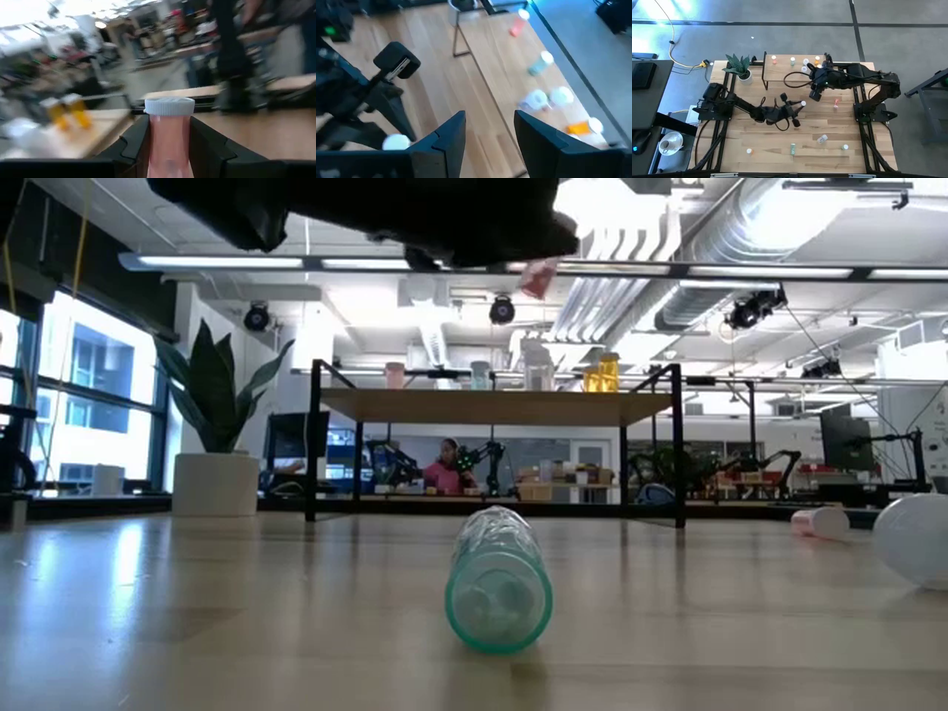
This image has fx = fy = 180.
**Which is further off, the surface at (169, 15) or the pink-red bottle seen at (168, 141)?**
The surface at (169, 15).

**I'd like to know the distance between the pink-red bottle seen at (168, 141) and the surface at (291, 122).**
1.3 feet.

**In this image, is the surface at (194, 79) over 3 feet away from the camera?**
Yep.

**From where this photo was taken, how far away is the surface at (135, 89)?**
11.2 feet.

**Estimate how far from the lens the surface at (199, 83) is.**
5.6 feet.

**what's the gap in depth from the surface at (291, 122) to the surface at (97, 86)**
9.5 feet.

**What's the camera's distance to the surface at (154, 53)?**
17.1 feet.

